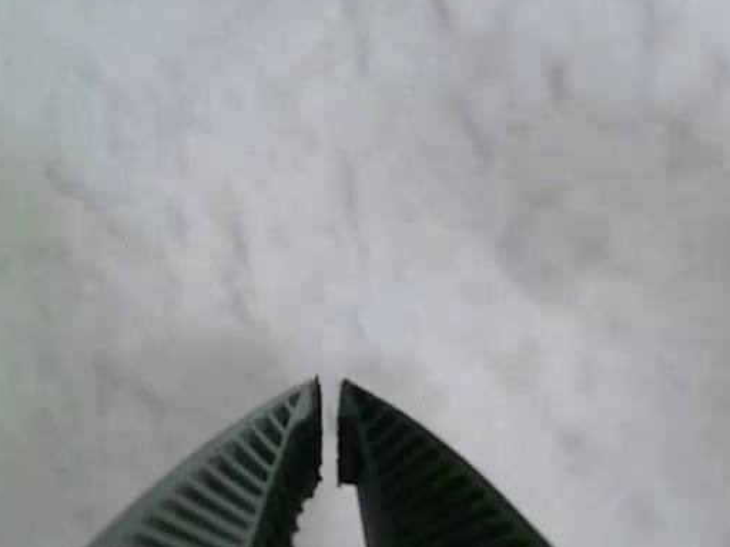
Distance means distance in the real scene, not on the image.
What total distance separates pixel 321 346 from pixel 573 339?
60 mm

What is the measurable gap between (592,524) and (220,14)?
155 millimetres

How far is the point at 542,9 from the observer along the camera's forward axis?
0.156 meters

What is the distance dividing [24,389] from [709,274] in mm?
172

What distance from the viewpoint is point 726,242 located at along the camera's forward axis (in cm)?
14.6

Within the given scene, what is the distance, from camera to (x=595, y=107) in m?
0.152

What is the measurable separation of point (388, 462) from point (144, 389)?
0.279 ft

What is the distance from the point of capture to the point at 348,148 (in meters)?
0.161

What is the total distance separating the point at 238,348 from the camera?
0.531 feet

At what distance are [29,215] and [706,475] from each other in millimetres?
179

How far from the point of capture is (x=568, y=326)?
15.0 centimetres

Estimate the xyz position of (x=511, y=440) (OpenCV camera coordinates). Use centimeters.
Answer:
(3.4, 3.9, 15.0)

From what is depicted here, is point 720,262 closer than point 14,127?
Yes

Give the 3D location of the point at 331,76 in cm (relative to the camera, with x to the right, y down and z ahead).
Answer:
(-0.8, -5.0, 16.3)

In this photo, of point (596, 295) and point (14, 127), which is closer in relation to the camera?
point (596, 295)

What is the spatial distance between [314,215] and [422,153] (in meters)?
0.031

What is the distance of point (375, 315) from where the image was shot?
0.515 ft

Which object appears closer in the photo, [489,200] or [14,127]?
[489,200]

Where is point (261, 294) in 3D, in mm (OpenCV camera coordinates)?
(-26, 5, 162)

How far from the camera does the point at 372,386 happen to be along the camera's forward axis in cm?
15.6

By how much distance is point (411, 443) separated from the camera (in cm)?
10.8
